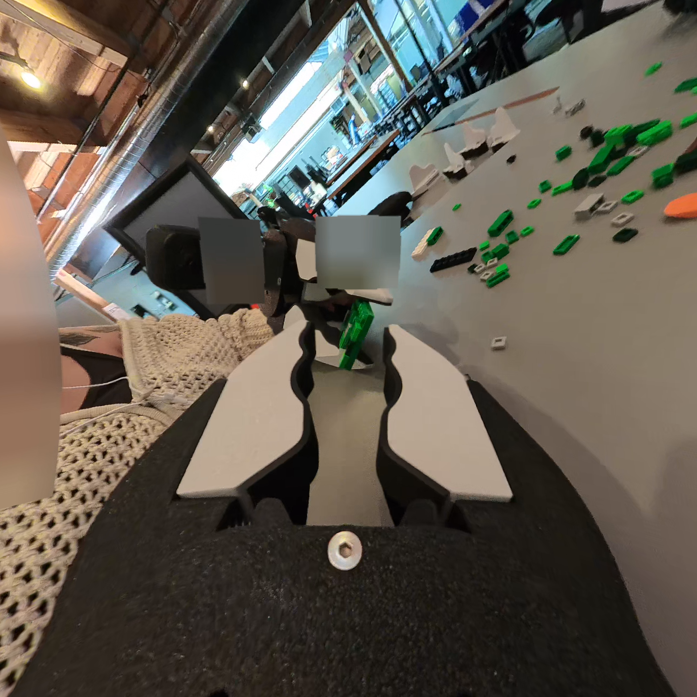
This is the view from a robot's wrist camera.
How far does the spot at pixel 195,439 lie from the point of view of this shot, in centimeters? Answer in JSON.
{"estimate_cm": 7}

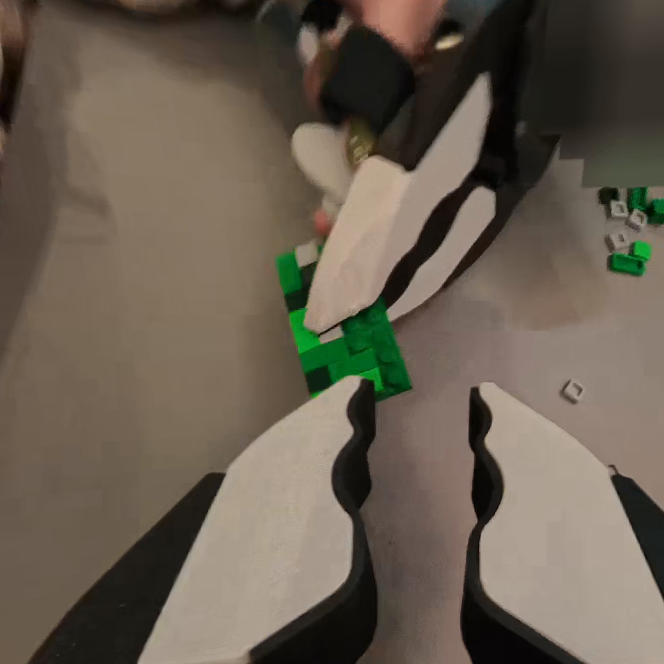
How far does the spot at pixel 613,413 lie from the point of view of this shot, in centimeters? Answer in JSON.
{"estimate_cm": 19}

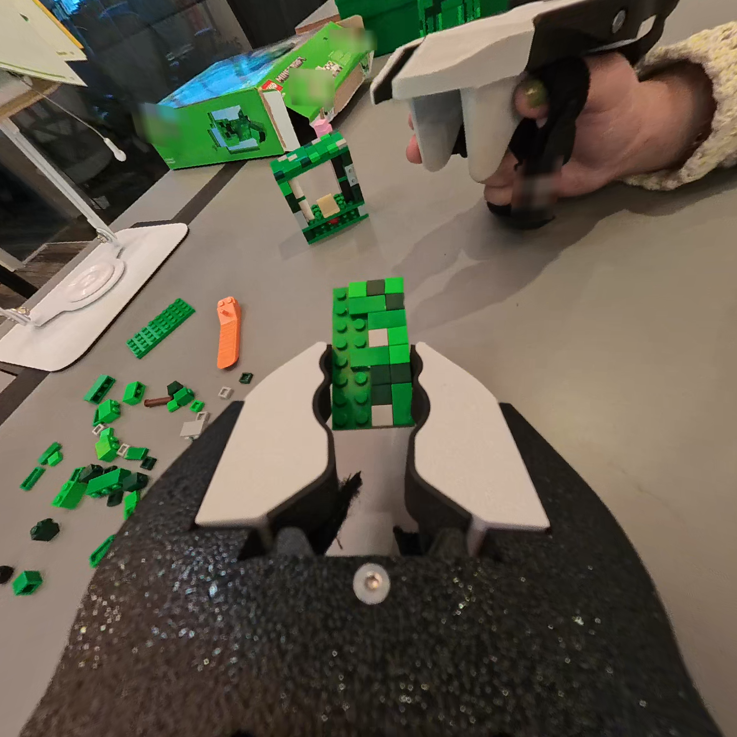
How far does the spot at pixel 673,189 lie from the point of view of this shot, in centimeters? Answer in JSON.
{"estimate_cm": 21}

